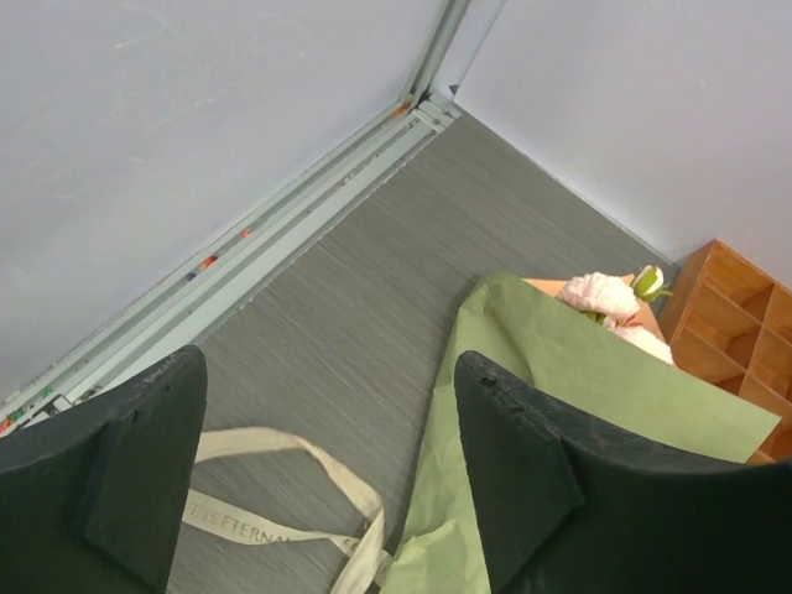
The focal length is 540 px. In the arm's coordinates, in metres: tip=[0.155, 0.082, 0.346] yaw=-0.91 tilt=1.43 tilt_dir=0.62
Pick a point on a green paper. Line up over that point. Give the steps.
Green paper: pixel (524, 328)
Spot straight below the gripper: (226, 534)
Gap right in the picture ≈ 0.224 m
Gap up in the picture ≈ 0.154 m
Picture right, in the arm's axes = (cos(yaw), sin(yaw)) = (cos(-0.91), sin(-0.91)) = (0.614, -0.790)
Picture up, in the arm's axes = (-sin(yaw), cos(yaw)) = (0.790, 0.614)
Move = gap right × picture right + gap up × picture up = 0.224 × (0.614, -0.790) + 0.154 × (0.790, 0.614) = (0.259, -0.082) m
Target = tip + move = (0.155, 0.082) + (0.259, -0.082) = (0.414, 0.000) m
Length of the move = √(0.259² + (-0.082)²) = 0.272 m
Lined up to begin with (within 0.02 m)? 0.272 ≥ 0.02, so no
